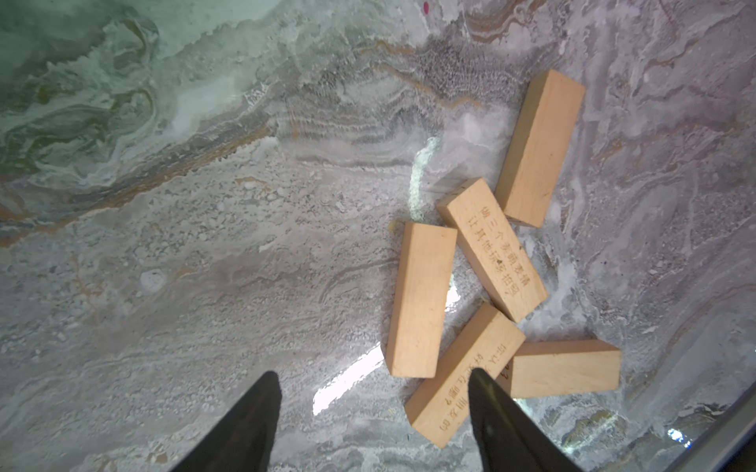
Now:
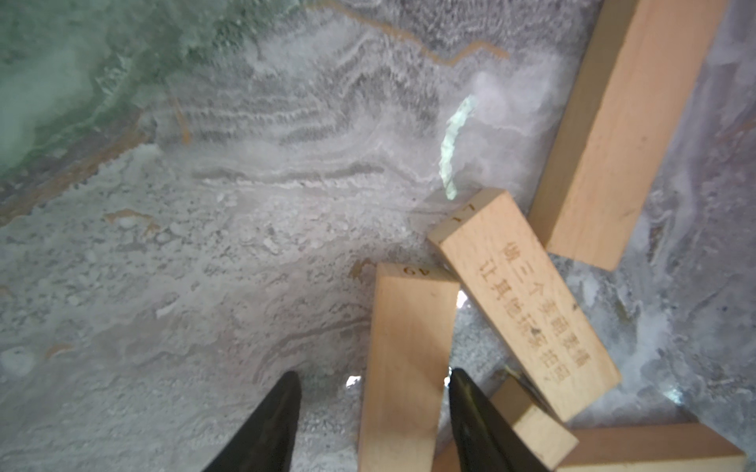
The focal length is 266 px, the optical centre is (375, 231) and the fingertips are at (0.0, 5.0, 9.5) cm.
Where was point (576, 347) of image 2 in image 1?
[522, 273]
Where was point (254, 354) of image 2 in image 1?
[322, 281]
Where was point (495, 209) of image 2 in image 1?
[476, 187]
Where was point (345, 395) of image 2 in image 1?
[379, 313]
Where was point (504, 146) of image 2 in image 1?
[480, 155]
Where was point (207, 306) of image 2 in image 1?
[294, 245]
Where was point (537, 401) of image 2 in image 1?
[501, 310]
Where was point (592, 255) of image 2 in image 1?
[528, 216]
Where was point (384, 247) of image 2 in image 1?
[409, 212]
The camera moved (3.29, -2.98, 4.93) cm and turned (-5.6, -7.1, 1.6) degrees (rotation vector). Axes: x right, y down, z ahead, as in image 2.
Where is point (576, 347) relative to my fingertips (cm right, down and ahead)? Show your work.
Same point in image 1: (522, 273)
Lens distortion: small
Without the rotation = (522, 273) rotated by (5.6, 7.1, -1.6) degrees = (567, 244)
Parallax in y = 244 - 347 = -103 px
Pixels from centre = 244 - 231 = 13 px
Depth = (focal length × move down - pixels from centre × move ahead) / parallax = (266 × (-2.98) - 13 × 4.93) / (-103) = (-792.68 - 64.09) / (-103) = -856.77 / (-103) = 8.3 cm
Right of the camera ≈ 6.3 cm
Down from the camera ≈ 3.4 cm
Offset = (right, down, depth) - fingertips = (6.3, 3.4, 8.3) - (0.0, 5.0, 9.5) = (6.3, -1.6, -1.2) cm
If I closed now, would that point be between the fingertips? no
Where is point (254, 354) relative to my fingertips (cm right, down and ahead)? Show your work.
Same point in image 1: (322, 281)
Lens distortion: small
Without the rotation = (322, 281) rotated by (5.6, 7.1, -1.6) degrees = (357, 255)
Parallax in x = 357 - 254 = 103 px
Pixels from centre = 357 - 375 = -18 px
Depth = (focal length × move right - pixels from centre × move ahead) / parallax = (266 × 3.29 - (-18) × 4.93) / 103 = (875.14 - (-88.74)) / 103 = 963.88 / 103 = 9.4 cm
Right of the camera ≈ -4.2 cm
Down from the camera ≈ 4.1 cm
Offset = (right, down, depth) - fingertips = (-4.2, 4.1, 9.4) - (0.0, 5.0, 9.5) = (-4.2, -0.9, -0.1) cm
If I closed now, would that point be between the fingertips? maybe
